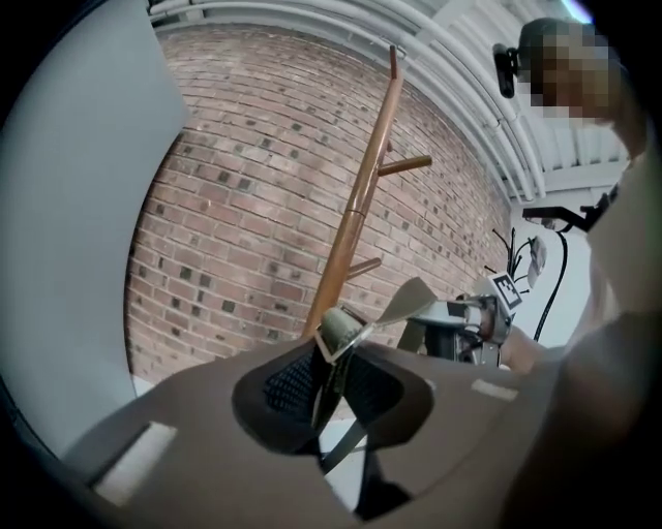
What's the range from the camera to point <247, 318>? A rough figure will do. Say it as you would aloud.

forty-nine centimetres

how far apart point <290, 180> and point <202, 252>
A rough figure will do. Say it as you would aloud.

thirty-eight centimetres

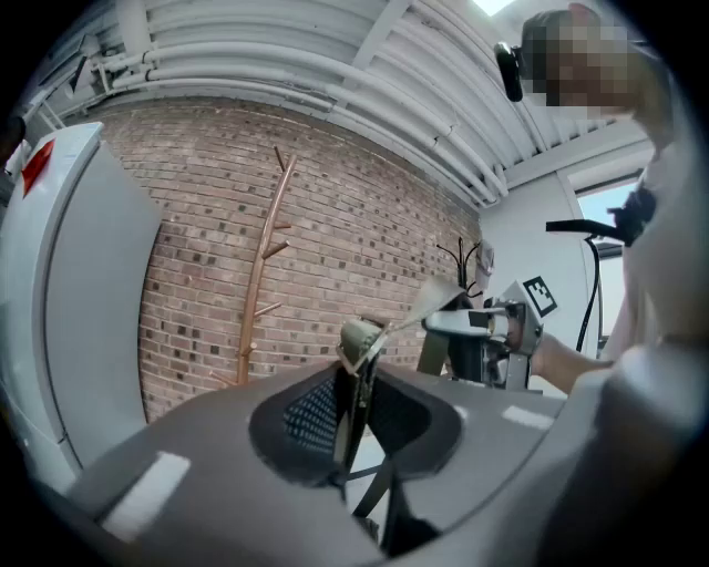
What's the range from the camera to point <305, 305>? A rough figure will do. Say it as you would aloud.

eighty-one centimetres

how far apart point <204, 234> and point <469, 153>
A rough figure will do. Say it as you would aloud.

one hundred eighty-six centimetres

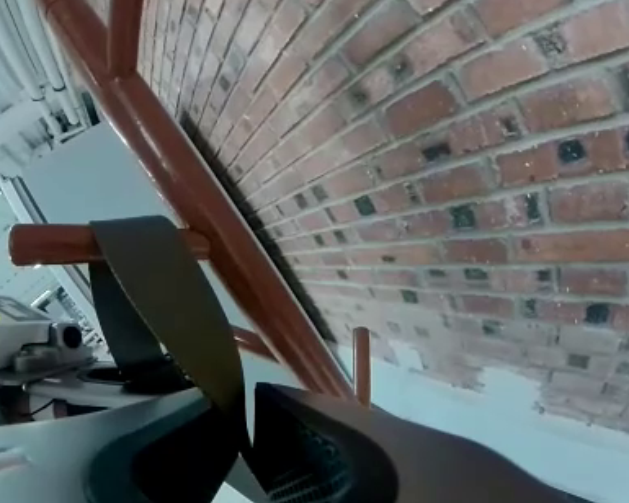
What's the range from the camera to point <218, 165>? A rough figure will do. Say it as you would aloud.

seventy-eight centimetres

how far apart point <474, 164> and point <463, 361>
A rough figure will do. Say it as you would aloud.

forty-six centimetres

